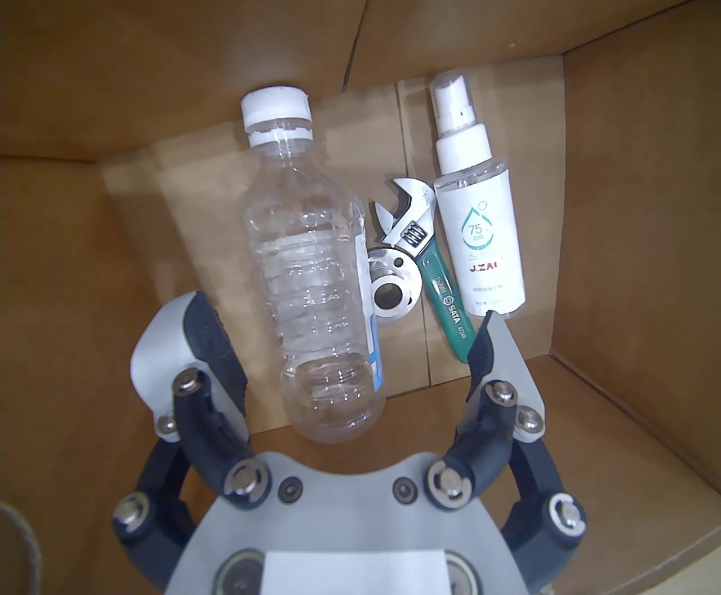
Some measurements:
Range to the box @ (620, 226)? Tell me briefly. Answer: Maybe 14.6cm.
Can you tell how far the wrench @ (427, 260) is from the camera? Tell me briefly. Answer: Looks like 17.8cm.
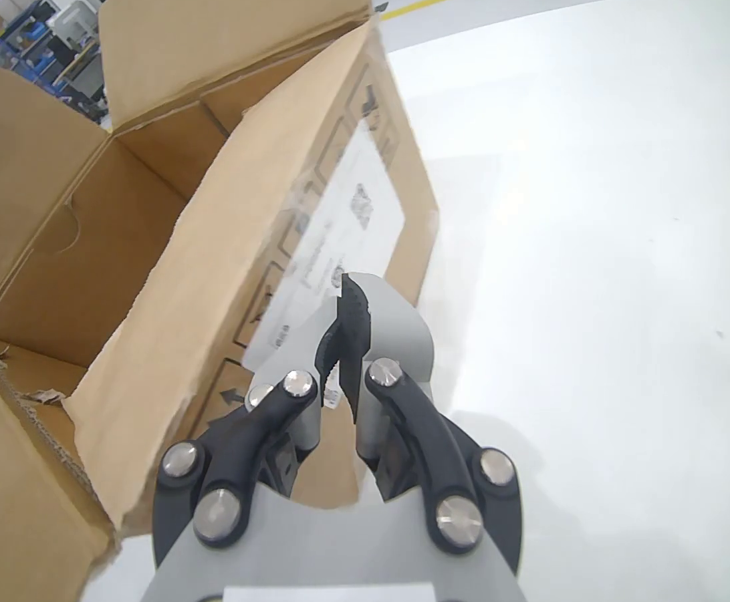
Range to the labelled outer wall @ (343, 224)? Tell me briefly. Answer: Maybe 15.6cm.
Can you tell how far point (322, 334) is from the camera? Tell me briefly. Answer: Looks like 10.8cm.
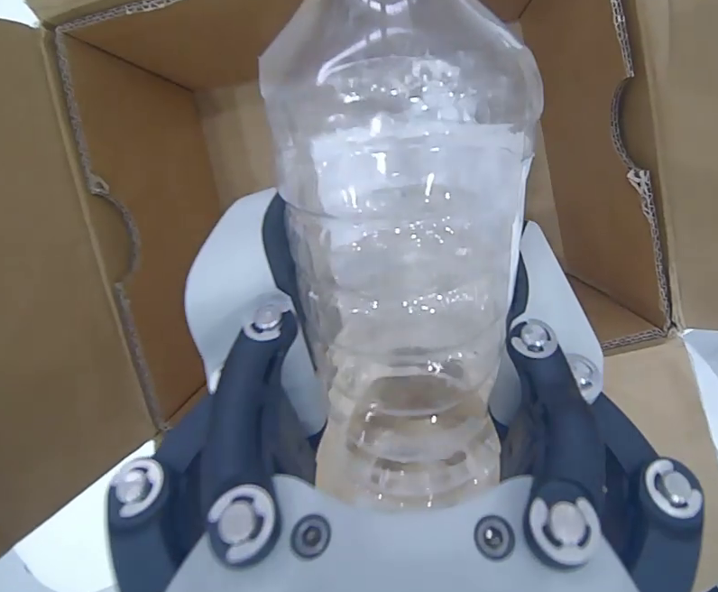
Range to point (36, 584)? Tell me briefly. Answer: Maybe 130.1cm.
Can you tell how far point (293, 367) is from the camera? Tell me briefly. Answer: Looks like 9.3cm.
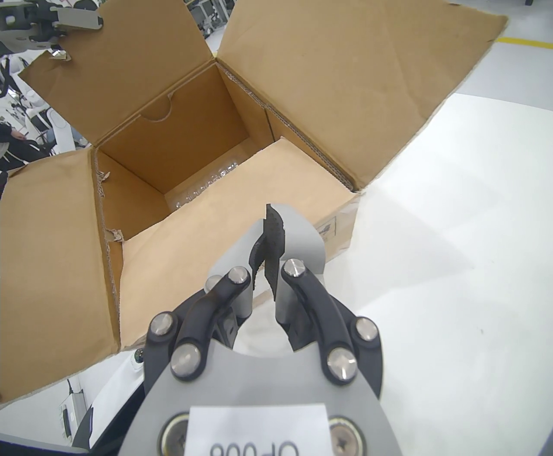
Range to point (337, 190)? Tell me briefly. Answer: Maybe 16.0cm.
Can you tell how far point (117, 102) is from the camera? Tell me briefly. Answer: Looks like 28.0cm.
